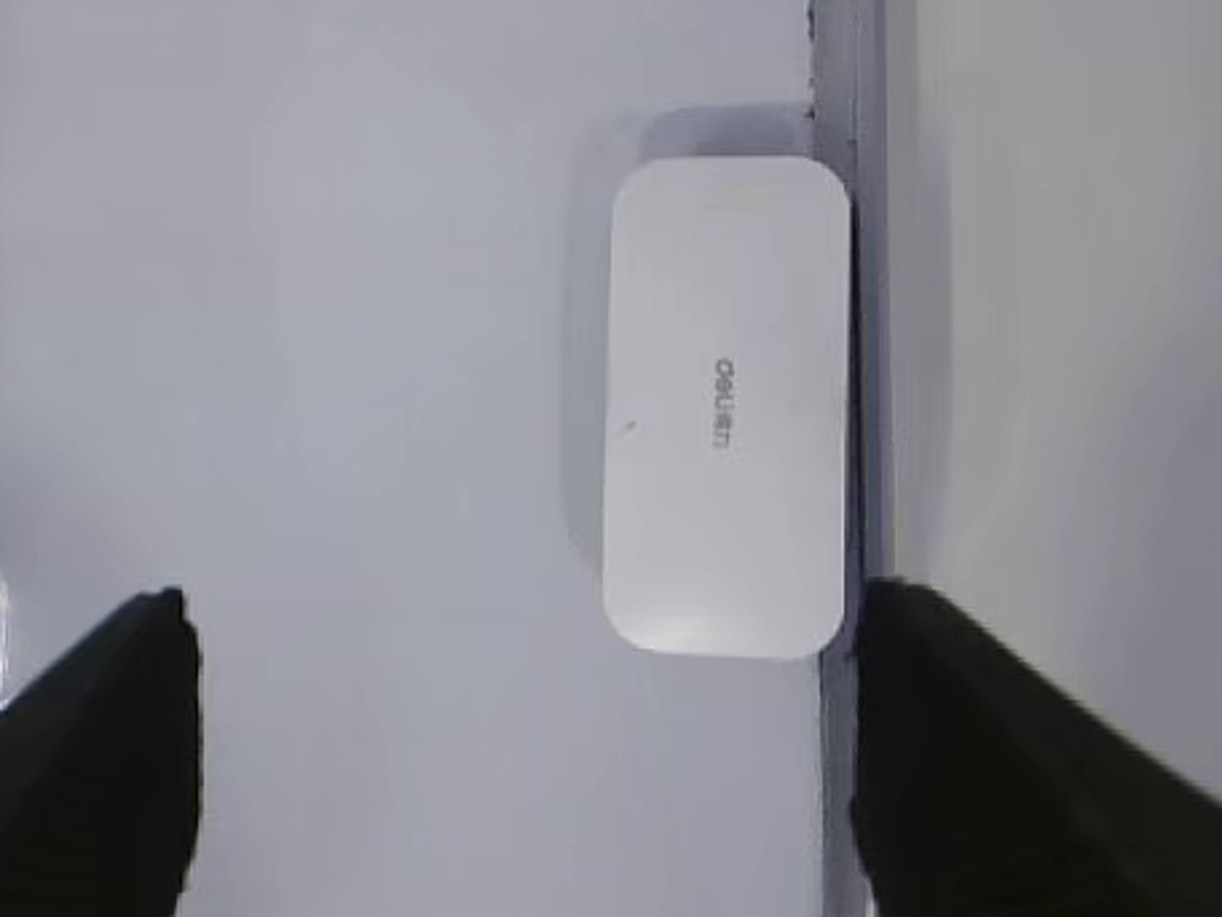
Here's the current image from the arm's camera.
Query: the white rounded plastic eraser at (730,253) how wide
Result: 6.0 cm
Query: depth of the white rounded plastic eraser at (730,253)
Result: 34.1 cm
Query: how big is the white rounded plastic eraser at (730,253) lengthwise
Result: 12.9 cm
